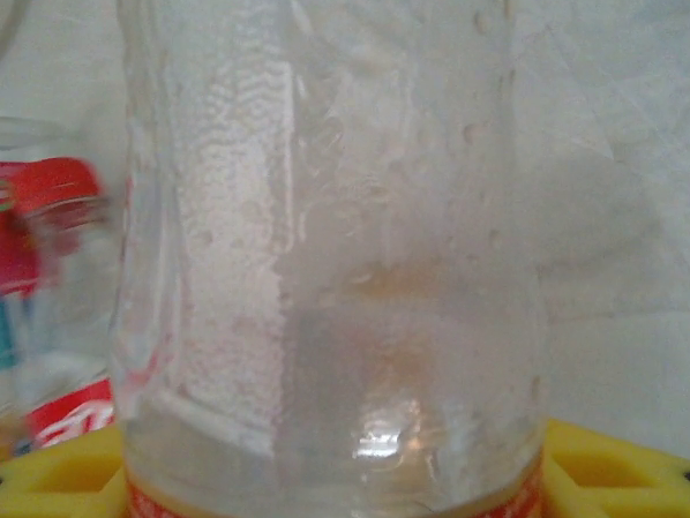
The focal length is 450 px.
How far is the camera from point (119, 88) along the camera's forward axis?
19.5 centimetres

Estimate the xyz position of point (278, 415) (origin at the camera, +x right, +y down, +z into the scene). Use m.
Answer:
(-0.006, 0.015, 0.043)

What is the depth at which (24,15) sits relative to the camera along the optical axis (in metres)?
0.22

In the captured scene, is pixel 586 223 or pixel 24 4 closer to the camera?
pixel 586 223

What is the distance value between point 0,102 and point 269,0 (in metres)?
0.23

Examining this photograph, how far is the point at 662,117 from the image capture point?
114mm

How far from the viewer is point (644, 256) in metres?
0.12

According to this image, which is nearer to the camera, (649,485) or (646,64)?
(649,485)

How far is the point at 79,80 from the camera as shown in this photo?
0.674ft

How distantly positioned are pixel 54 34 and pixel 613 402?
10.68 inches

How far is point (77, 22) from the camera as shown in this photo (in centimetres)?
20.1

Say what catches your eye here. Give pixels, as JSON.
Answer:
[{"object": "clear bottle", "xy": [325, 242]}]

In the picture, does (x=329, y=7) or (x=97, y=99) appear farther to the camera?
(x=97, y=99)

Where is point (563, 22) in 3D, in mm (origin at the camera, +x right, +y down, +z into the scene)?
(58, -63, 121)

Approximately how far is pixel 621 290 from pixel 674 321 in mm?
14

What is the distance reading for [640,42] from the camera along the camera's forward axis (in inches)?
4.49

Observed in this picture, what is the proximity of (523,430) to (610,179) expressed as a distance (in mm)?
77

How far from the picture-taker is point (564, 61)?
0.399 ft
